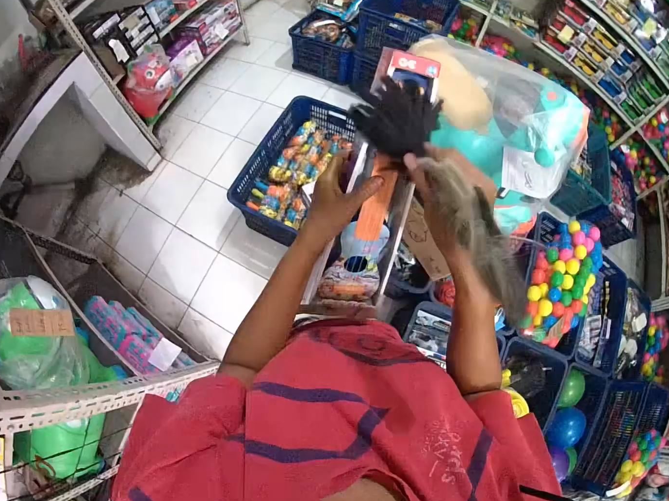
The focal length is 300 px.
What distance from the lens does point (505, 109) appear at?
4.289ft

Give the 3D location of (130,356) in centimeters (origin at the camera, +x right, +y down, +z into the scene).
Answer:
(-68.0, 36.2, 78.0)

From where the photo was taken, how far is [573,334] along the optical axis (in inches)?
39.99

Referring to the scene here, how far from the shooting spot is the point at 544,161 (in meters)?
0.362

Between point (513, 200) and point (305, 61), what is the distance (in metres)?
1.596

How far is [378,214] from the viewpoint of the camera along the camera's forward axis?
378mm

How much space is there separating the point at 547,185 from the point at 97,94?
1.650 metres

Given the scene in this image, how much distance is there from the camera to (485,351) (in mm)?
296

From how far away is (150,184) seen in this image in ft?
4.930

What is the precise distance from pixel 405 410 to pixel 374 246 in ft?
0.786

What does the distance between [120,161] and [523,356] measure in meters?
2.688

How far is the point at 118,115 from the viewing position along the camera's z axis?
1080mm

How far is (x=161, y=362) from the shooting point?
0.803 m

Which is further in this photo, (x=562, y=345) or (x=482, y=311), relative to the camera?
(x=562, y=345)

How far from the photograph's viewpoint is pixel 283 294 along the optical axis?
341 mm

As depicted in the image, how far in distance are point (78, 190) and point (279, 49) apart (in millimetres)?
1777

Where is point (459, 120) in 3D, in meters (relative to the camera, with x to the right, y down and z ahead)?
(0.284, -0.291, 0.584)

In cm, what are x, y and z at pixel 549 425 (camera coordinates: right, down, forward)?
(97.0, 78.8, 89.6)

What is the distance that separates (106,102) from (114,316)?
3.222 feet
